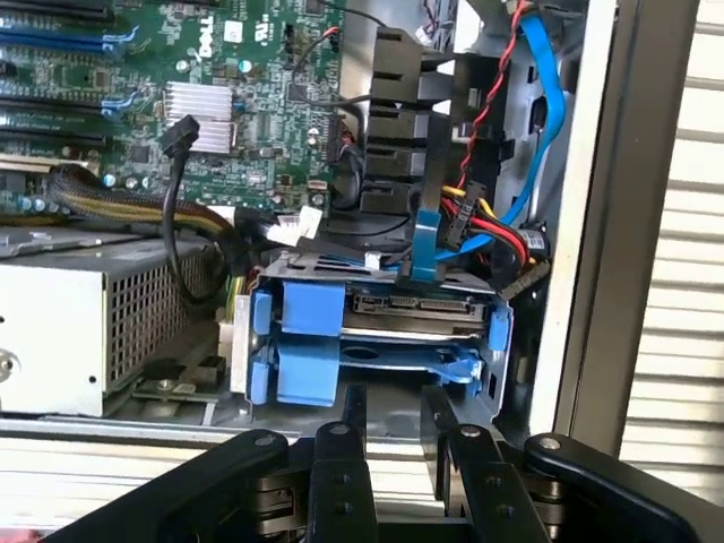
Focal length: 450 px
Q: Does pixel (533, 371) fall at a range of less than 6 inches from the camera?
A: no
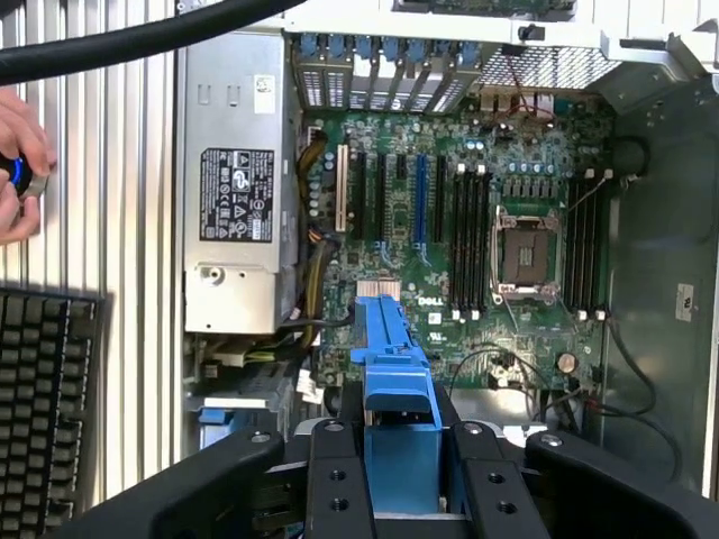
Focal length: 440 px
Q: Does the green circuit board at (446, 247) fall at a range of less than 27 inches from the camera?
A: yes
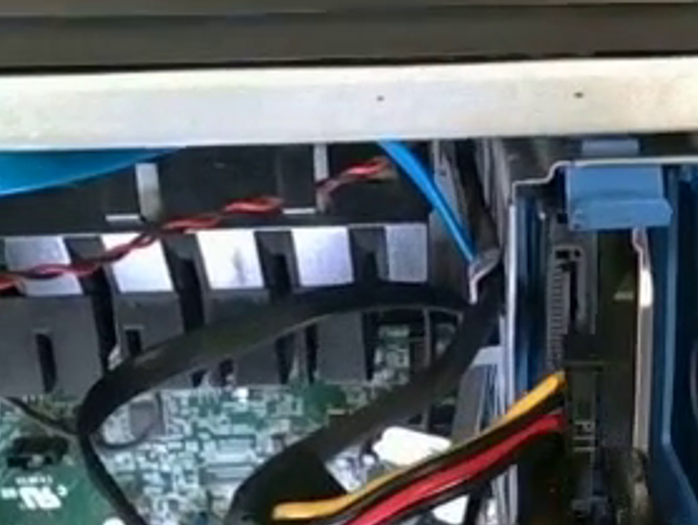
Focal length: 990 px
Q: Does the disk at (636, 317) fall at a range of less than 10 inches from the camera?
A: yes
